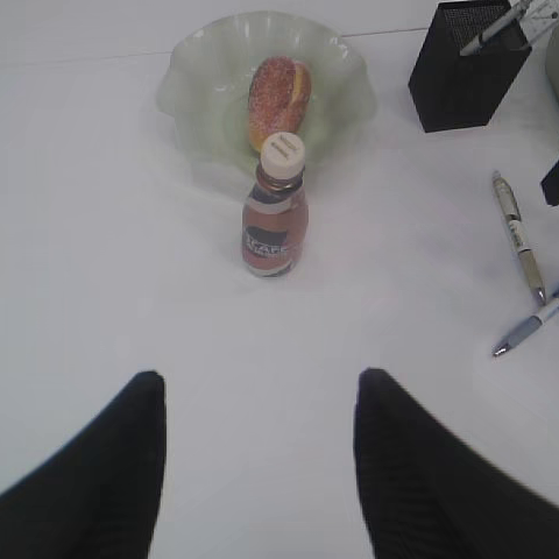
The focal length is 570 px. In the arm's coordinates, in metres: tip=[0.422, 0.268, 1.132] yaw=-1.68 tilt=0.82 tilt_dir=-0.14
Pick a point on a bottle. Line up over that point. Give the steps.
Bottle: at (275, 210)
Where the gripper would land: (235, 507)
Offset right in the picture ≈ 0.024 m
Offset up in the picture ≈ 0.209 m
Picture right, in the arm's axes = (cos(yaw), sin(yaw)) = (cos(-1.68), sin(-1.68)) = (-0.109, -0.994)
Picture up, in the arm's axes = (-sin(yaw), cos(yaw)) = (0.994, -0.109)
Move = offset right · picture right + offset up · picture up = 0.024 · (-0.109, -0.994) + 0.209 · (0.994, -0.109) = (0.205, -0.047) m
Target = tip + move = (0.422, 0.268) + (0.205, -0.047) = (0.627, 0.221) m
Length of the move = √(0.205² + (-0.047)²) = 0.210 m
Lined up to begin with (within 0.02 m)? 0.210 ≥ 0.02, so no
